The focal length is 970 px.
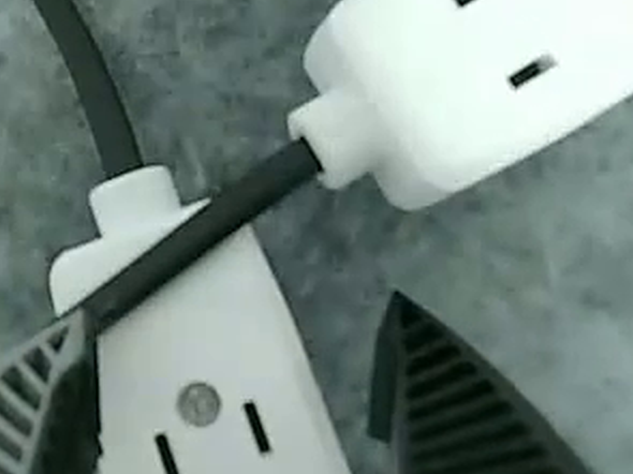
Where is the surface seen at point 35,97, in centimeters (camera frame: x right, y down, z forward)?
(-4.9, -2.5, 16.6)

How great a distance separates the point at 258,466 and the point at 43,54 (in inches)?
3.18

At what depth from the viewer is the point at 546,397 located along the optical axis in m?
0.166

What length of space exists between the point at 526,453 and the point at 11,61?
113 mm

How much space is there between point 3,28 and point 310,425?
0.088 metres

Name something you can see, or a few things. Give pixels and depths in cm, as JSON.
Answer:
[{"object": "white outlet socket", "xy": [219, 462], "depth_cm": 13.5}]

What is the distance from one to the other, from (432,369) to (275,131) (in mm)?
68

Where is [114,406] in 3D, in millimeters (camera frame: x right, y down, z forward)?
(-28, 24, 135)

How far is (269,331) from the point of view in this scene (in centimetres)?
13.6

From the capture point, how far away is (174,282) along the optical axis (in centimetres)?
13.6

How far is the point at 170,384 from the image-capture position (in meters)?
0.135

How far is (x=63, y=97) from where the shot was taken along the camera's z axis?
6.56 inches

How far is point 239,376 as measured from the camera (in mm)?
136

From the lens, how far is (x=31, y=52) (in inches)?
6.53

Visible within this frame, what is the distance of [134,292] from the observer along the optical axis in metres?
0.132
